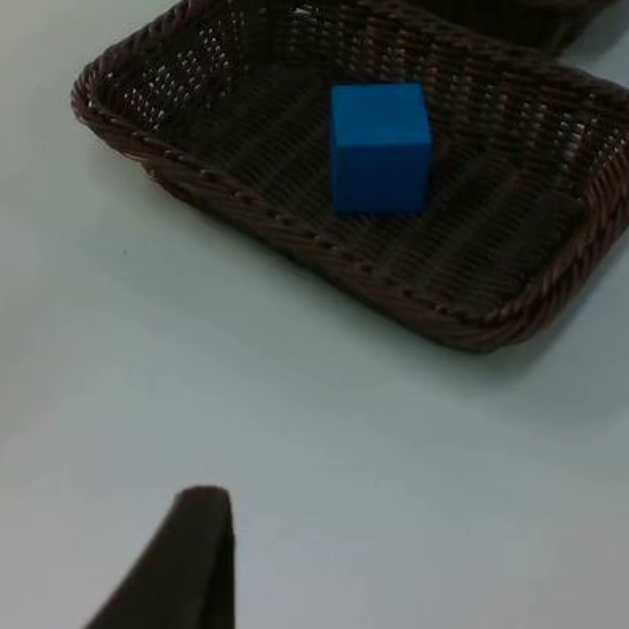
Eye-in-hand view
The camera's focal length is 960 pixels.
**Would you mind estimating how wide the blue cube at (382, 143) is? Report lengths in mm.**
51 millimeters or so.

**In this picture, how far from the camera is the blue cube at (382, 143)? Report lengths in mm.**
Looks like 492 millimeters.

